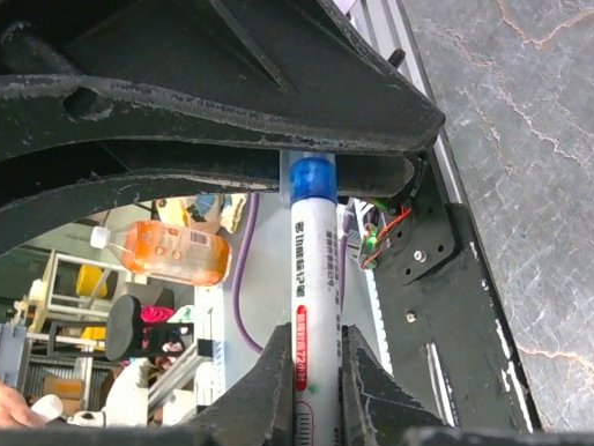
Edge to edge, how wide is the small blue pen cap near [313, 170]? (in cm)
1.1 cm.

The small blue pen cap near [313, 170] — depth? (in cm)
12.4 cm.

